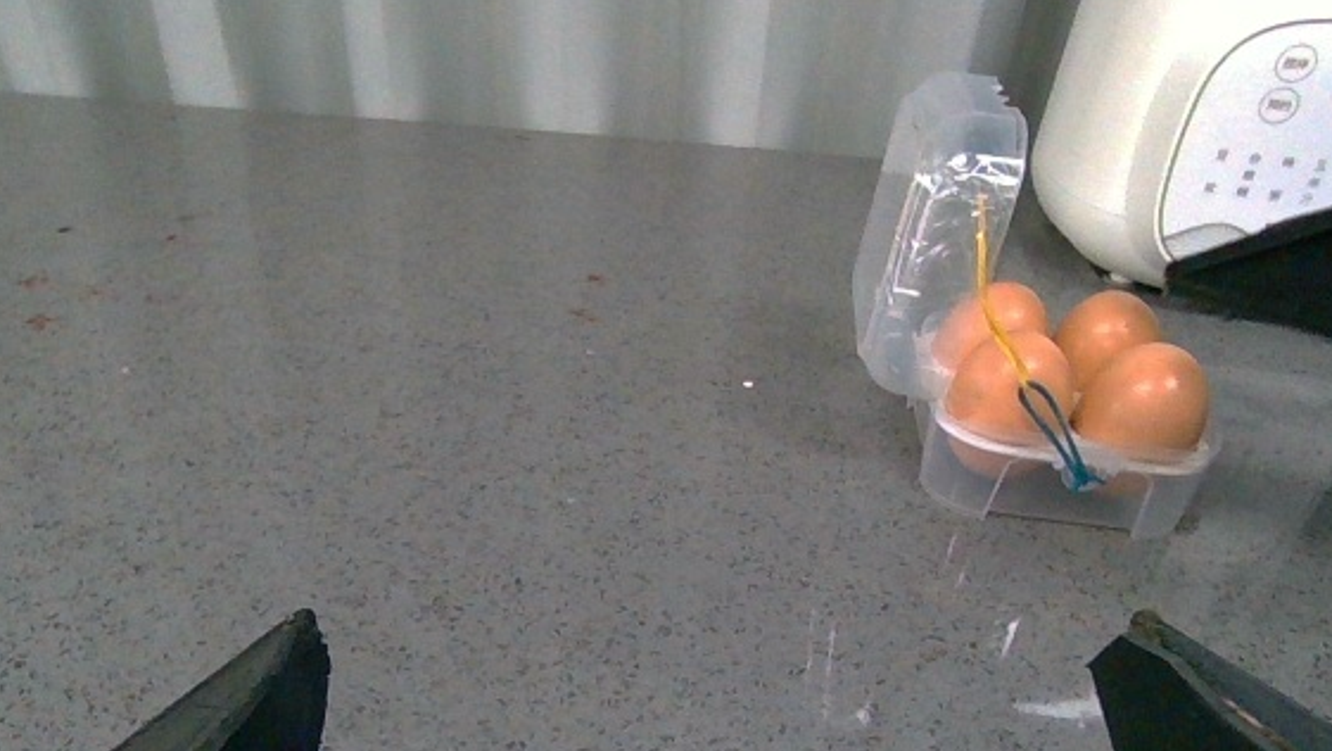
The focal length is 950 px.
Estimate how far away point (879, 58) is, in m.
0.707
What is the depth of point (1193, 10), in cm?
45.2
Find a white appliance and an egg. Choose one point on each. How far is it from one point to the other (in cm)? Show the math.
White appliance: pixel (1216, 110), depth ≈ 44.9 cm
Egg: pixel (1143, 407), depth ≈ 31.8 cm
Difference across the image ≈ 18.3 cm
Depth difference = 44.9 - 31.8 = 13.1 cm
Straight-line distance = √(difference across the image² + depth difference²) = √(18.3² + 13.1²) = 22.5 cm
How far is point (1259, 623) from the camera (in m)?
0.304
